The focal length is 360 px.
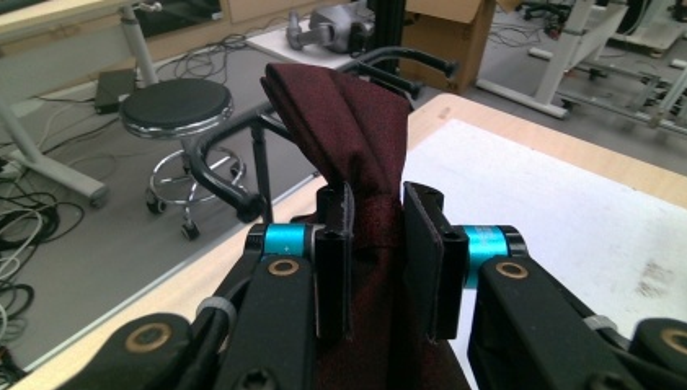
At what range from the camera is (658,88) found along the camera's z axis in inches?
76.38

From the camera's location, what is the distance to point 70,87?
1.99 m

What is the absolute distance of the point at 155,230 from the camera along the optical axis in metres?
1.24

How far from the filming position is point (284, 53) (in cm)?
243.1

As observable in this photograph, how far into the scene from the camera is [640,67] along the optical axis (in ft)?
7.76

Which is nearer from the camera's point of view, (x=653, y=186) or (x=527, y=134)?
(x=653, y=186)

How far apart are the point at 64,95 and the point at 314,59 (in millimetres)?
1452

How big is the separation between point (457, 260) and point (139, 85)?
2.26 meters

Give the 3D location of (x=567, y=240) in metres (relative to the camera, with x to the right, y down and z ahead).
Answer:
(0.240, 0.049, 0.378)

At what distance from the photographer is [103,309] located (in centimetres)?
102.1

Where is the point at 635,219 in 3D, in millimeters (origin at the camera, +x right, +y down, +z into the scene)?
(336, 28, 404)

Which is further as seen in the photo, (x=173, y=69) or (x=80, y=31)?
(x=173, y=69)

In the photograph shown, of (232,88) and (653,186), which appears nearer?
(653,186)

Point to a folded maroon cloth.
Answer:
(348,131)

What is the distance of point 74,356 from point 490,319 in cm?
35.3

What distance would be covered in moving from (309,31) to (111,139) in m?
1.40

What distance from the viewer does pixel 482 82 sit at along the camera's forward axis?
2.14m

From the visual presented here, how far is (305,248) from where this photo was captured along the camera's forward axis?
0.273 feet
